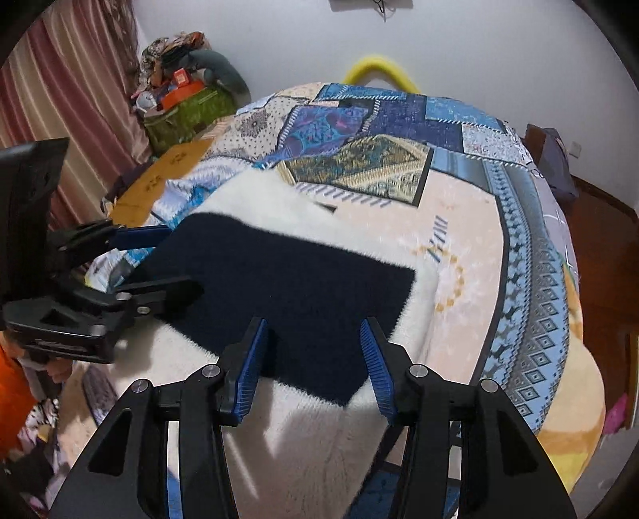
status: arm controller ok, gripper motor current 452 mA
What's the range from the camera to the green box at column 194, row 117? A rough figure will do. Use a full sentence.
Along the camera's viewing axis, the green box at column 194, row 117 is 1.16 metres out.
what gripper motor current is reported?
The gripper motor current is 452 mA.
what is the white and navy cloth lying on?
It's lying on the patchwork cover on the bed.
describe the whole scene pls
It's a bedroom seen from a wrist camera, with black gripper fingers in the foreground and another black arm coming in from the left. A white and navy cloth sits on a bed with a mostly blue and beige patchwork cover. Behind it are a striped curtain, a green container piled with stuff and a plain pale wall.
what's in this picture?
A robot gripper with blue-tipped fingers is reaching over a bed where a folded white and navy cloth lies on a patchwork cover.
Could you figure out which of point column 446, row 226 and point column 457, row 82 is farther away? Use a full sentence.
Of point column 446, row 226 and point column 457, row 82, the one sitting further away is point column 457, row 82.
